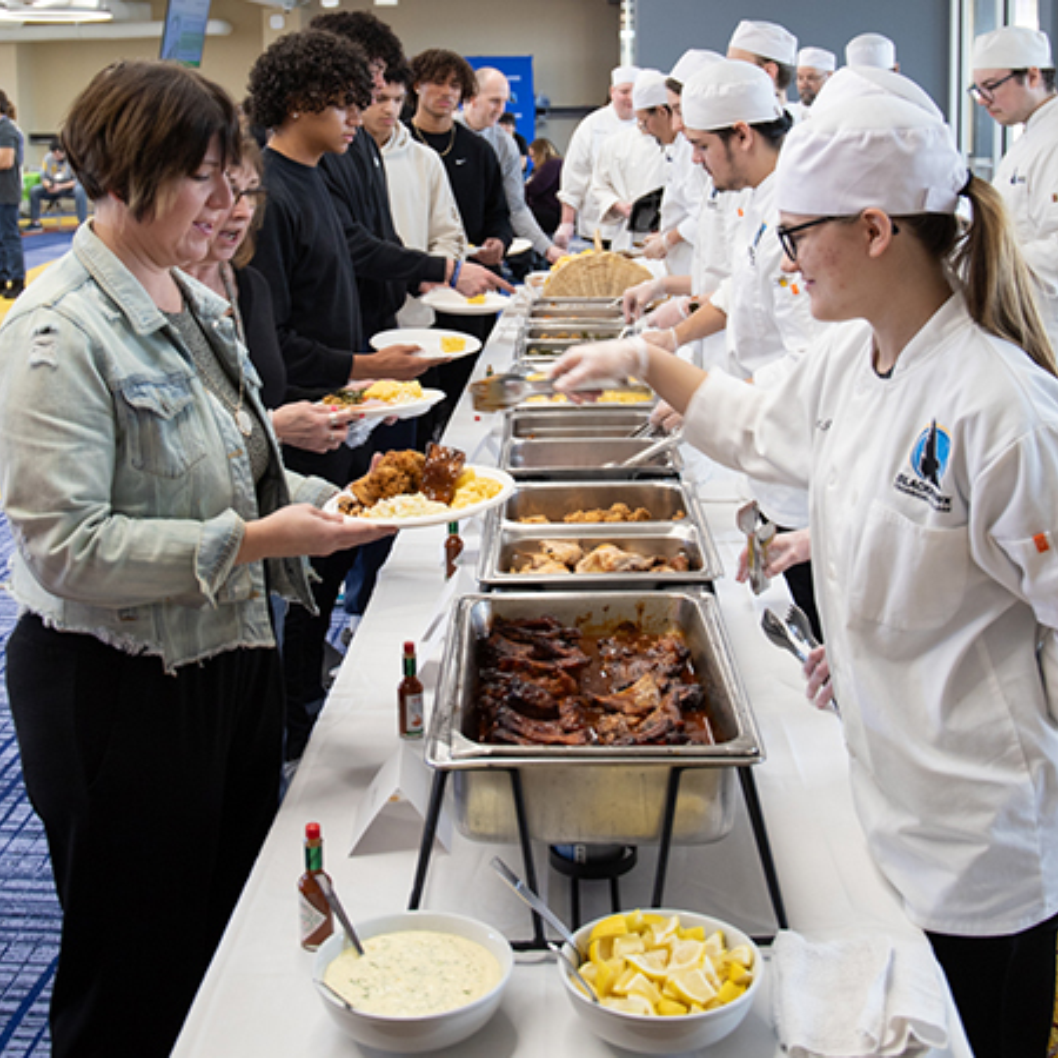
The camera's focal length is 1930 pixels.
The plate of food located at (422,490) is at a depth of 2.84 meters.
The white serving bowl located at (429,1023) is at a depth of 1.90 meters.
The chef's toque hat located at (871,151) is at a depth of 2.07 meters.
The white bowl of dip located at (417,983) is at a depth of 1.97 meters.
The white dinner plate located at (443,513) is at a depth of 2.62 meters.
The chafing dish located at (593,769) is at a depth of 2.09 meters.
